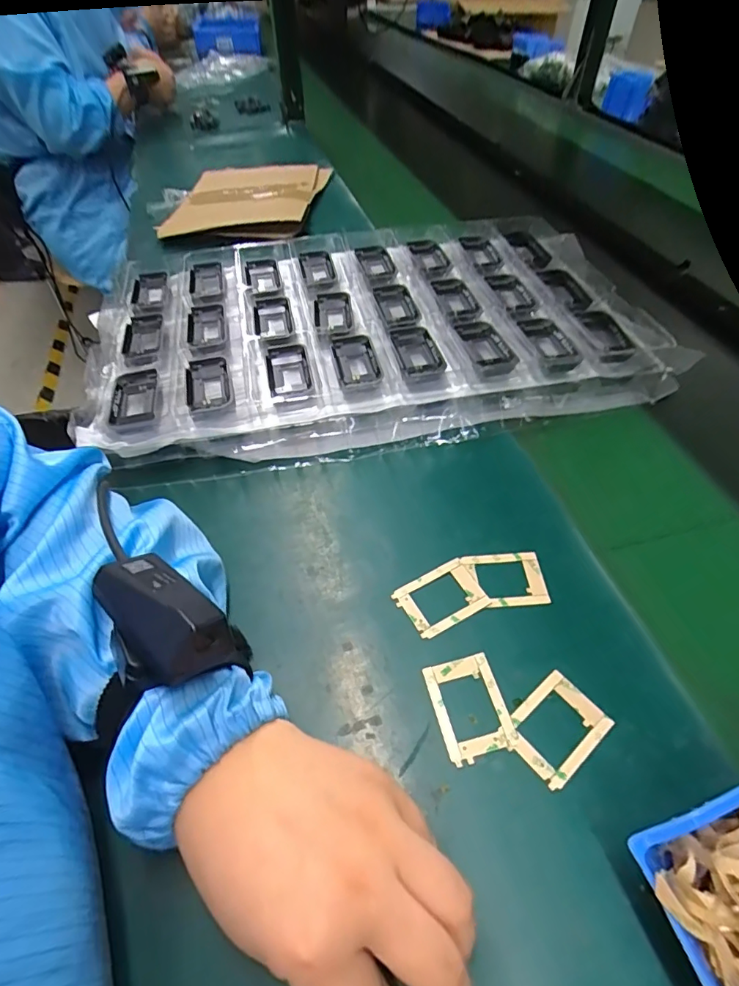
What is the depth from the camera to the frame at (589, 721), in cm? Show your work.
Opposite edges: (586, 696), (526, 763)
Physical size parallel to the image plane ≈ 5.0 cm
Size in pixels = √((586 − 526)² + (763 − 696)²) = 90 px
Focal length ≈ 490 px
Depth = focal length × physical size ÷ size in pixels = 490 × 5.0 ÷ 90 = 27.2 cm
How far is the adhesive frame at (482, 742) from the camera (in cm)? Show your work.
Opposite edges: (440, 664), (473, 764)
Physical size parallel to the image plane ≈ 6.1 cm
Size in pixels = √((473 − 440)² + (764 − 664)²) = 105 px
Depth = focal length × physical size ÷ size in pixels = 490 × 6.1 ÷ 105 = 28.5 cm
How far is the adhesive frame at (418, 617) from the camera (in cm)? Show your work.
Opposite edges: (398, 607), (474, 566)
Physical size parallel to the image plane ≈ 5.8 cm
Size in pixels = √((474 − 398)² + (607 − 566)²) = 86 px
Depth = focal length × physical size ÷ size in pixels = 490 × 5.8 ÷ 86 = 33.0 cm
